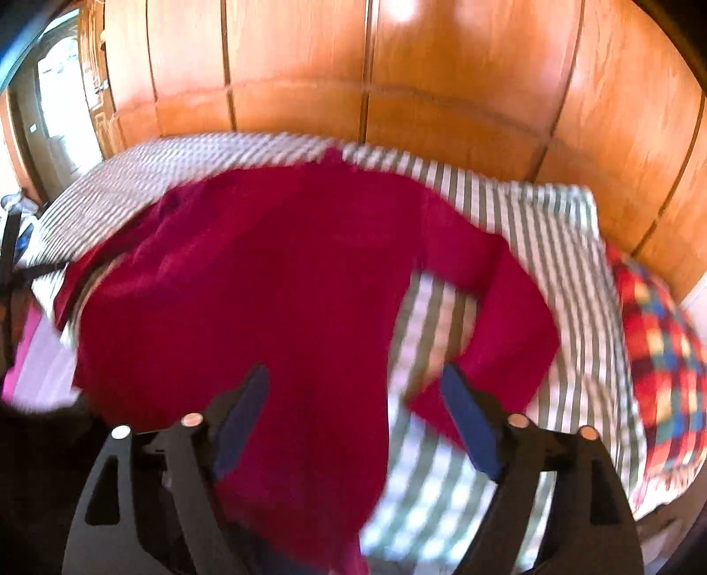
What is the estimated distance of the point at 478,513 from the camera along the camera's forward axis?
0.157 metres

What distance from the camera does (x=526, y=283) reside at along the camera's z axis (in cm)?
26.5

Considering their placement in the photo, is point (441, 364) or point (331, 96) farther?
point (331, 96)

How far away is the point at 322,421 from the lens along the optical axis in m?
0.194

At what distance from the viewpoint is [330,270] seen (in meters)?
0.276

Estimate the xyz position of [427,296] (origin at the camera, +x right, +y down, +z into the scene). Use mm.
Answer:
(76, -6, 278)

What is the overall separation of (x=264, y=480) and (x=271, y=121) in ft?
2.566

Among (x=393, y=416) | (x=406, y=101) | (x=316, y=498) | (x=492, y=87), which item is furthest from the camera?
(x=406, y=101)

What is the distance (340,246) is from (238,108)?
655mm

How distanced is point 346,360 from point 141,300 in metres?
0.233

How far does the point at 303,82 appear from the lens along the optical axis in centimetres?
50.2

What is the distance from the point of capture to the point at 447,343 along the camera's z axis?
245 mm

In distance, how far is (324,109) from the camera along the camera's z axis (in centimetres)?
55.0

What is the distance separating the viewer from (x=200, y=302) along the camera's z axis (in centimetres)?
24.6

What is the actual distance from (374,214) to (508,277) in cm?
17.8

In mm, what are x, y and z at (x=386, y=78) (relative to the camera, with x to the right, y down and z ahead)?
(72, -487, 449)

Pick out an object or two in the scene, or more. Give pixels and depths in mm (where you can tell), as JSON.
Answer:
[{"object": "doorway", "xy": [58, 97]}, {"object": "multicoloured checked cloth", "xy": [658, 354]}, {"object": "bedcover", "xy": [552, 265], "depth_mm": 327}, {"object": "sleeve", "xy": [499, 335], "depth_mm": 232}, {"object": "wooden wardrobe", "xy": [397, 89], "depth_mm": 461}]

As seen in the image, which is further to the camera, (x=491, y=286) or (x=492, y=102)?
(x=492, y=102)
